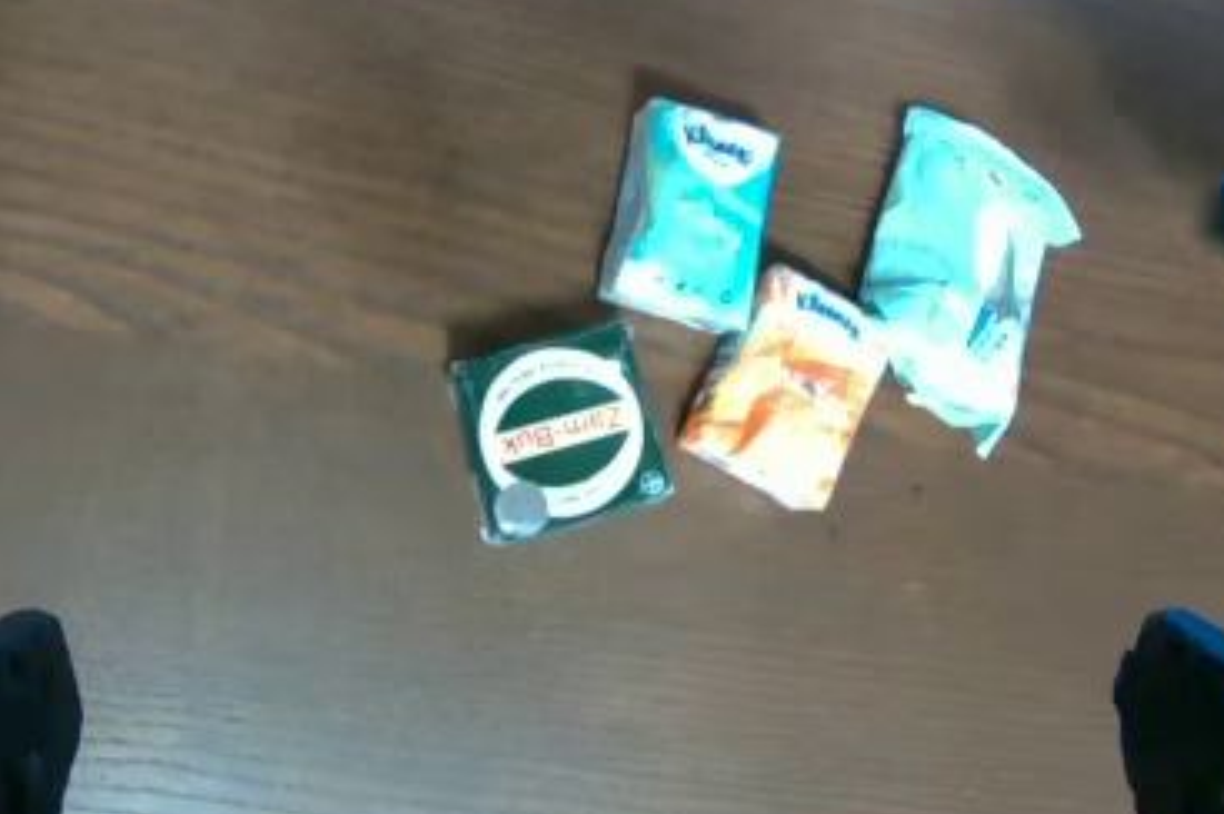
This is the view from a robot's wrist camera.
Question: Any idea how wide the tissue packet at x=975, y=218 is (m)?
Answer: 0.060 m

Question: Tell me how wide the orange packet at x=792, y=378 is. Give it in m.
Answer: 0.054 m

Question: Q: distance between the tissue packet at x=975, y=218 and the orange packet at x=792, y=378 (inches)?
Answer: 3.8 in

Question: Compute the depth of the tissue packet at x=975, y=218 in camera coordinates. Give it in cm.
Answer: 40.0 cm

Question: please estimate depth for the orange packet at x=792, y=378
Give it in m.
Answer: 0.375 m

